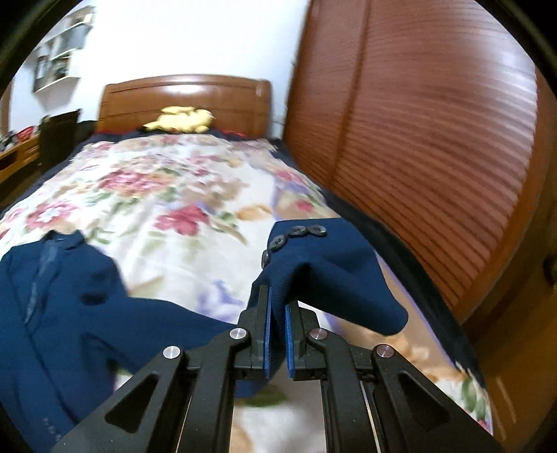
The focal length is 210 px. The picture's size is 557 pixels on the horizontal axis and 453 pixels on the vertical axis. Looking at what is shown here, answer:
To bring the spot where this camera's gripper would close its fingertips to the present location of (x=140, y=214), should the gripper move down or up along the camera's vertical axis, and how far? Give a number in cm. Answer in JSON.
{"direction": "up", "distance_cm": 7.7}

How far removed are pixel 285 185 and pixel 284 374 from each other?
46.3 centimetres

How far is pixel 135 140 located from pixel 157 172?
535 mm

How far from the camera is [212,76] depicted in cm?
124.1

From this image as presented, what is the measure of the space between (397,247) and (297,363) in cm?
48.5

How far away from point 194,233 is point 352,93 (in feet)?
2.27

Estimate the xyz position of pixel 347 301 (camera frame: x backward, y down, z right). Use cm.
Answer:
(-12.0, 4.0, 4.3)

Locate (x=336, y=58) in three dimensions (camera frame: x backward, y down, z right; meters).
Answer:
(-0.662, -0.732, 0.261)

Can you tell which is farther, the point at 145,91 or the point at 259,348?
the point at 145,91

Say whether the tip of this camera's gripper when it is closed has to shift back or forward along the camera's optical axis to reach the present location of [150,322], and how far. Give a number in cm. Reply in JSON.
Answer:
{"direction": "forward", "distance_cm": 3.4}

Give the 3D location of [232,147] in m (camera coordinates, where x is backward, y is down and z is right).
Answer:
(-0.880, -0.375, -0.181)

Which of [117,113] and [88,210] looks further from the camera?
[117,113]

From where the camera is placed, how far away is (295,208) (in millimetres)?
475

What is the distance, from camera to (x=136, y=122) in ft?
3.90

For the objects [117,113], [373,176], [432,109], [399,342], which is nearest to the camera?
[399,342]

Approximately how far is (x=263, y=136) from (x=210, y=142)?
737mm

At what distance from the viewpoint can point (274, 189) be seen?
0.54 metres

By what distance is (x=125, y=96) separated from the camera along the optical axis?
1.08 metres

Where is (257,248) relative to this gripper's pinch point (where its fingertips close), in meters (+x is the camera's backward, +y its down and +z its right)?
(-0.226, -0.012, -0.028)

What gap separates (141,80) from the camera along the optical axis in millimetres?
1076

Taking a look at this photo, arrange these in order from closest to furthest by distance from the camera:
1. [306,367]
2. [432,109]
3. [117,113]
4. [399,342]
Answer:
1. [306,367]
2. [399,342]
3. [432,109]
4. [117,113]

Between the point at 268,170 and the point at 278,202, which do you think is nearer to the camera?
the point at 278,202

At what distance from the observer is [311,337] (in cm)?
7.4

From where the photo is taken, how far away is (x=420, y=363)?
229 mm

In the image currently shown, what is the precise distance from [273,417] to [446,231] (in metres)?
0.46

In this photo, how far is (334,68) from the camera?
69.6cm

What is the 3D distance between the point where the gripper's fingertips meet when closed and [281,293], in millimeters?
26
